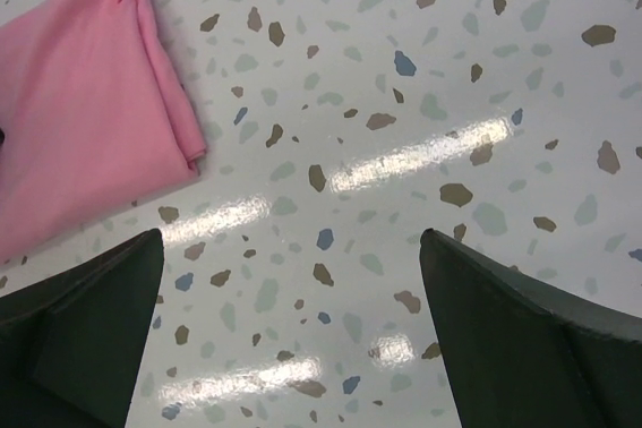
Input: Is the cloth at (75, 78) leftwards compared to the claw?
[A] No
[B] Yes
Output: [B]
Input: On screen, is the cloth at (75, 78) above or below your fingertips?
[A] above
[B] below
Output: [A]
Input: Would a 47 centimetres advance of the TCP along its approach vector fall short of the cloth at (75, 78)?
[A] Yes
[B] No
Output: [B]
